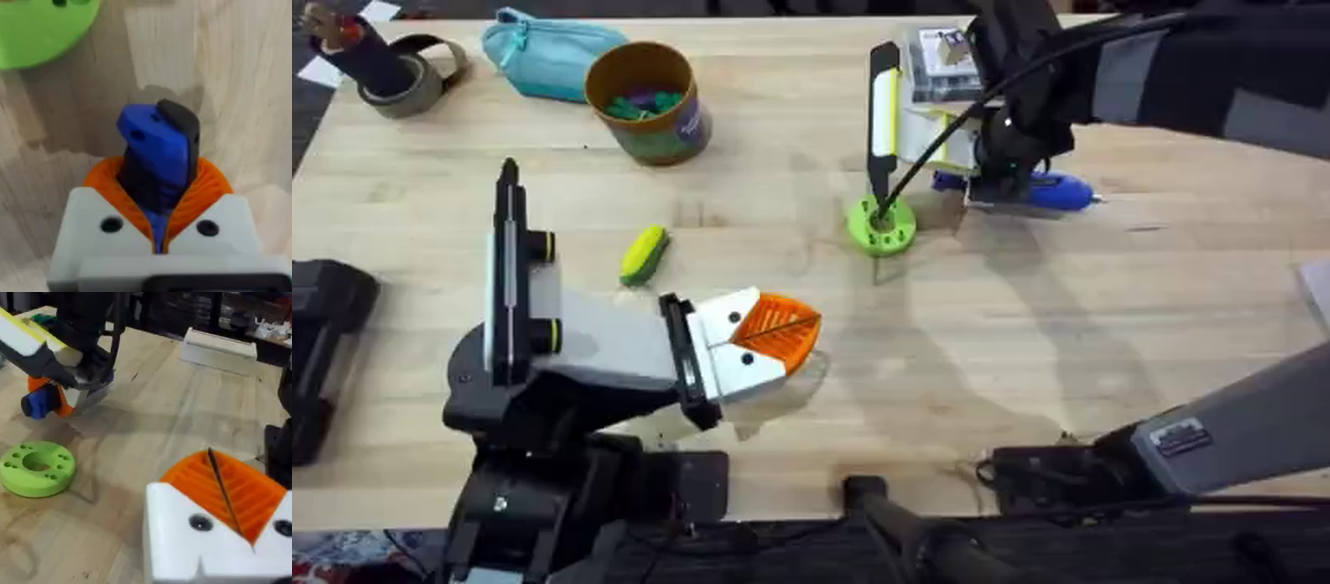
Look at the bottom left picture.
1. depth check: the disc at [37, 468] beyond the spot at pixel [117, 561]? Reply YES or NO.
YES
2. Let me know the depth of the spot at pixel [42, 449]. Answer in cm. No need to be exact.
41 cm
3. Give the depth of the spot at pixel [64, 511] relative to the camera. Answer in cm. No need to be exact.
35 cm
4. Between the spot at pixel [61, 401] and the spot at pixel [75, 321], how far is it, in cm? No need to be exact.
13 cm
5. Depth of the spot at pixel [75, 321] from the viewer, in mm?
377 mm
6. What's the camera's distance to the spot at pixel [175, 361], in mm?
826 mm
